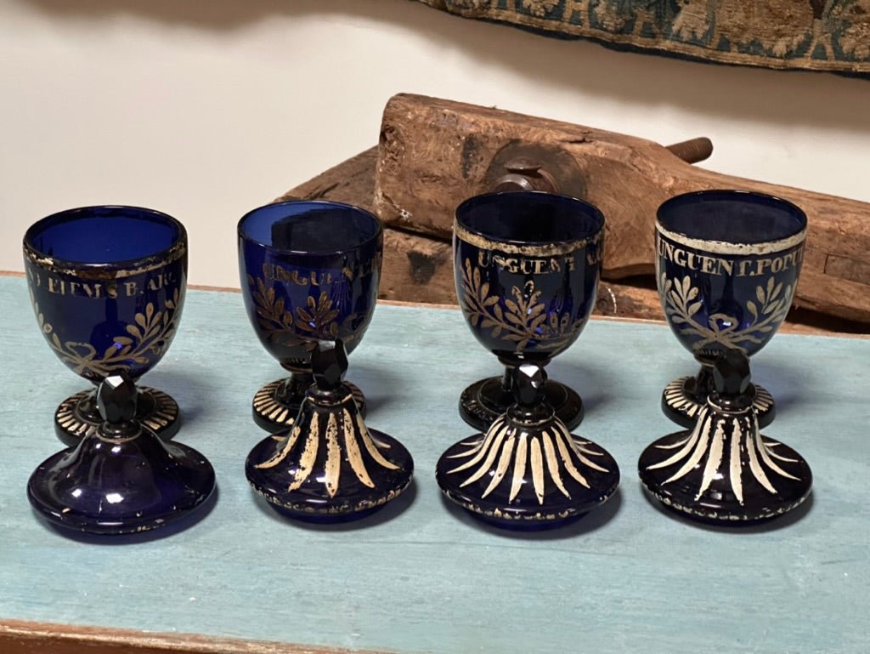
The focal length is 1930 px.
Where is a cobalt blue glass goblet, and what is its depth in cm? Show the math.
Location: (109, 302)
Endpoints: (95, 429), (102, 207)
Size in the image = √((102 - 95)² + (429 - 207)²) = 222 px
True size ≈ 11.8 cm
Depth = focal length · true size / size in the image = 1930 · 11.8 / 222 = 102.6 cm
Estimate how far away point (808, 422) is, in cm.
113.1
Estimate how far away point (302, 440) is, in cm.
101.8
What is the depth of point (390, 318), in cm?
126.0
